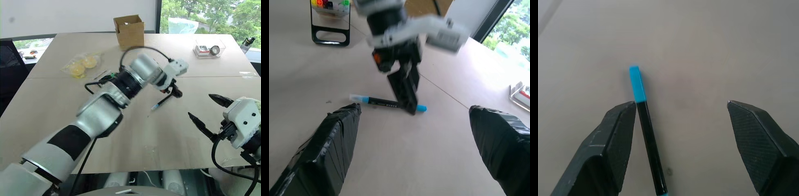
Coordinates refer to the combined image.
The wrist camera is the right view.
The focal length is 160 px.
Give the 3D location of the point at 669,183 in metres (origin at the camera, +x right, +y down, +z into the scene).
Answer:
(0.001, 0.081, 0.152)

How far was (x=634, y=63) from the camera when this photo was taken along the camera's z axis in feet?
0.559

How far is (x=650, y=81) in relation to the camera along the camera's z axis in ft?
0.554

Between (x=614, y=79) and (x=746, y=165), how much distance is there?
0.137 m

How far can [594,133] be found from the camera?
0.212ft

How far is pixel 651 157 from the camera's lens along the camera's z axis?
0.152 m

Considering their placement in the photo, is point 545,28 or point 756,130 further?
point 545,28

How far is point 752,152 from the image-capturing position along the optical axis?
73 mm

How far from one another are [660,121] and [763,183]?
0.353 ft

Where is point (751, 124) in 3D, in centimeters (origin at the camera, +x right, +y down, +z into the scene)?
(3.9, 1.2, 7.5)

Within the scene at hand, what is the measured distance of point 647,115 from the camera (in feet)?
0.521

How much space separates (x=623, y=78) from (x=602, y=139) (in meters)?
0.113

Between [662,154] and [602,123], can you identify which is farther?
[662,154]

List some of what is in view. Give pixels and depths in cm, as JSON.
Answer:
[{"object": "pen", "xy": [647, 134], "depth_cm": 15.5}]

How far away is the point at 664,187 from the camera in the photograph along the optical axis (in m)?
0.147

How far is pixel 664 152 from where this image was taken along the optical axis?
15.7 centimetres

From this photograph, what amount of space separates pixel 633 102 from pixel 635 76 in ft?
0.235
